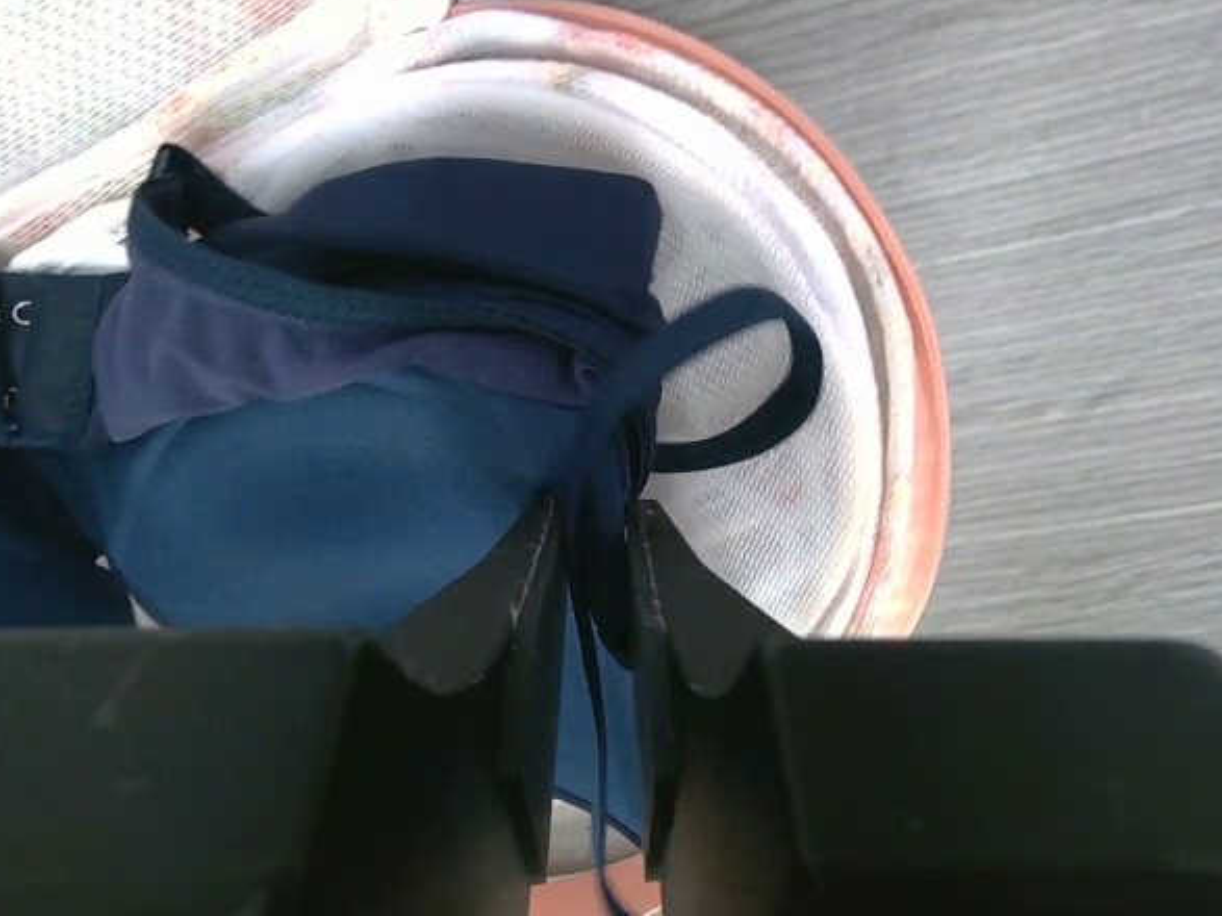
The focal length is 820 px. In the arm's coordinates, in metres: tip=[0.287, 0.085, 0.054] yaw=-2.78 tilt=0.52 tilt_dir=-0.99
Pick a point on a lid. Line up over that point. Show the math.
Lid: pixel (78, 19)
Where the gripper would land: (595, 513)
Gap right in the image ≈ -0.112 m
Gap up in the image ≈ 0.085 m
Image right, in the arm's axes = (cos(yaw), sin(yaw)) = (cos(-2.78), sin(-2.78)) = (-0.935, -0.354)
Image up, in the arm's axes = (-sin(yaw), cos(yaw)) = (0.354, -0.935)
Move = gap right · image right + gap up · image up = -0.112 · (-0.935, -0.354) + 0.085 · (0.354, -0.935) = (0.135, -0.040) m
Target = tip + move = (0.287, 0.085) + (0.135, -0.040) = (0.422, 0.045) m
Distance to move = √(0.135² + (-0.040)²) = 0.141 m
Lined up to begin with (within 0.02 m)? 0.141 ≥ 0.02, so no
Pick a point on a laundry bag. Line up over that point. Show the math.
Laundry bag: pixel (300, 51)
Where the gripper would land: (595, 513)
Gap right in the image ≈ -0.062 m
Gap up in the image ≈ 0.079 m
Image right, in the arm's axes = (cos(yaw), sin(yaw)) = (cos(-2.78), sin(-2.78)) = (-0.935, -0.354)
Image up, in the arm's axes = (-sin(yaw), cos(yaw)) = (0.354, -0.935)
Move = gap right · image right + gap up · image up = -0.062 · (-0.935, -0.354) + 0.079 · (0.354, -0.935) = (0.086, -0.052) m
Target = tip + move = (0.287, 0.085) + (0.086, -0.052) = (0.373, 0.033) m
Distance to move = √(0.086² + (-0.052)²) = 0.100 m
Lined up to begin with (within 0.02 m)? 0.100 ≥ 0.02, so no
